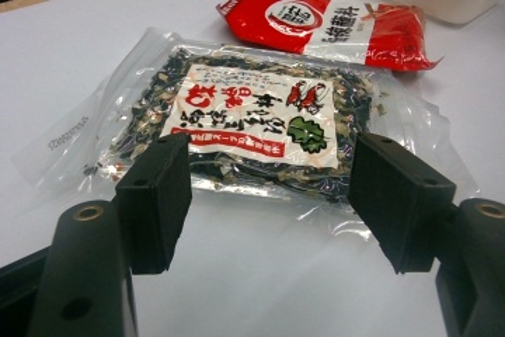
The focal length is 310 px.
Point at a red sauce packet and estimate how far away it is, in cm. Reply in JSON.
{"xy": [349, 31], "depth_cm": 31.8}
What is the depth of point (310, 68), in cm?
26.9
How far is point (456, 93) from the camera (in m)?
0.275
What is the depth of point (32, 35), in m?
0.301
